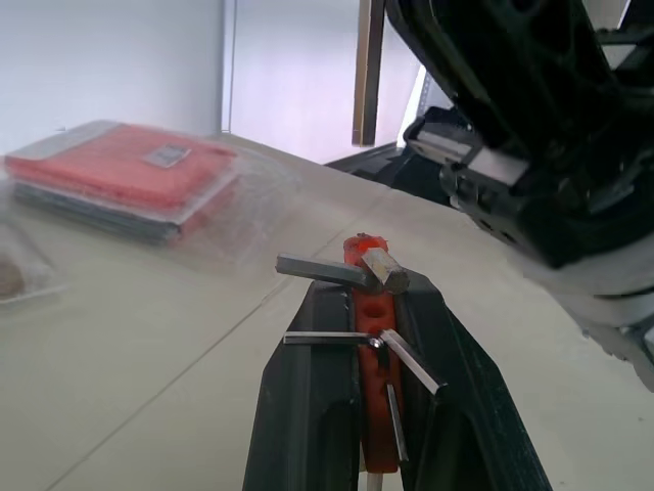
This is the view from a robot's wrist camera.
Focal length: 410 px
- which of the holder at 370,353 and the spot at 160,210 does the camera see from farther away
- the spot at 160,210
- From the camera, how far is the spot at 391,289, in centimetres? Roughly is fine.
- 8 centimetres
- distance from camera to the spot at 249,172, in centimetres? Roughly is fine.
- 58 centimetres
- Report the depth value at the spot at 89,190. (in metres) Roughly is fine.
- 0.46 metres
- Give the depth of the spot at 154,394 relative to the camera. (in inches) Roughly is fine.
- 12 inches
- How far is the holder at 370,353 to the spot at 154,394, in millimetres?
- 282 millimetres
